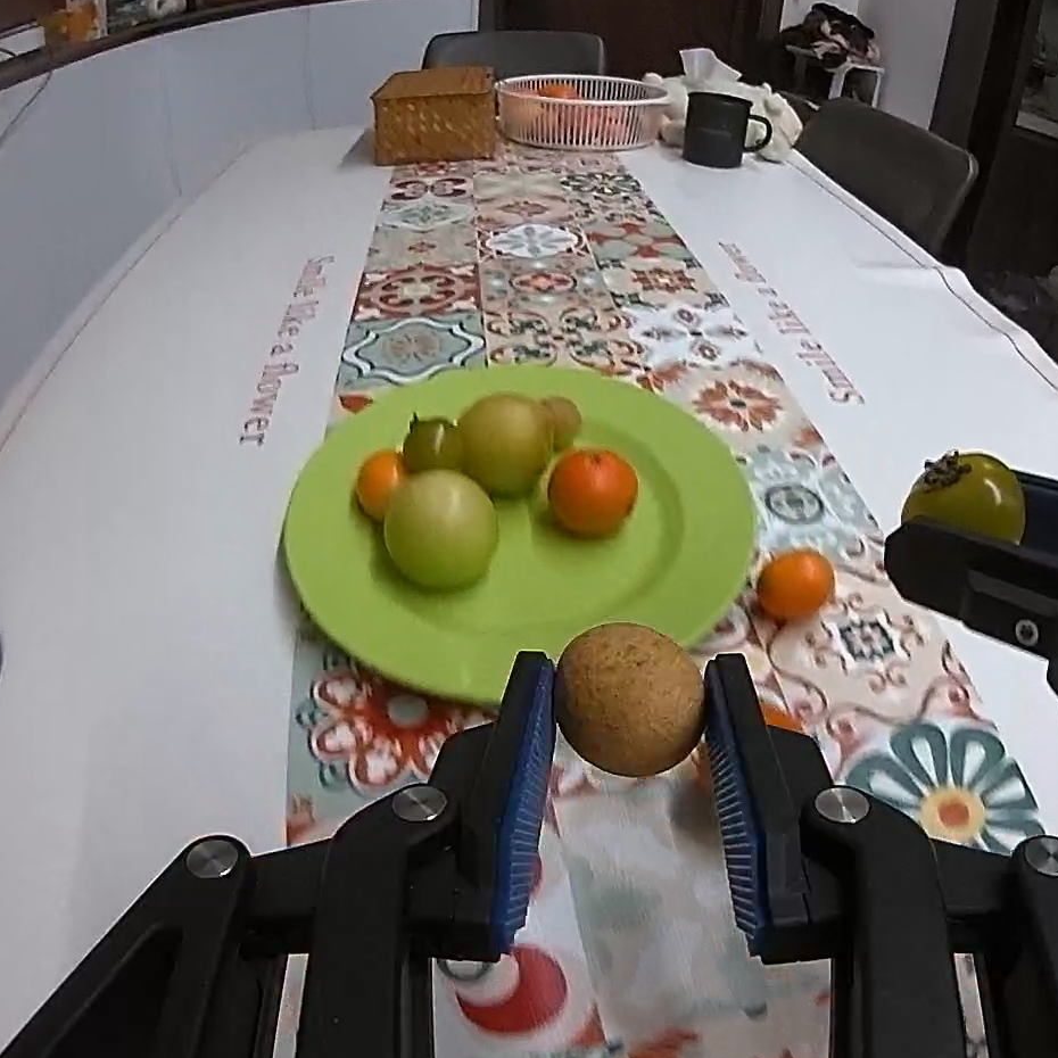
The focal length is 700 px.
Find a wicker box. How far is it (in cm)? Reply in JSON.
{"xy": [431, 110], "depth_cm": 75.0}
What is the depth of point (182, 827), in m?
0.200
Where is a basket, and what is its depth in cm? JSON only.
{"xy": [583, 110], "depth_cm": 82.7}
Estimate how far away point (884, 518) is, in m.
0.361
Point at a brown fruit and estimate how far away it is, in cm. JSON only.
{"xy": [627, 680], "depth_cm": 10.4}
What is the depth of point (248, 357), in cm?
43.2
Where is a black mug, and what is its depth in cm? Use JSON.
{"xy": [716, 141], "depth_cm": 83.3}
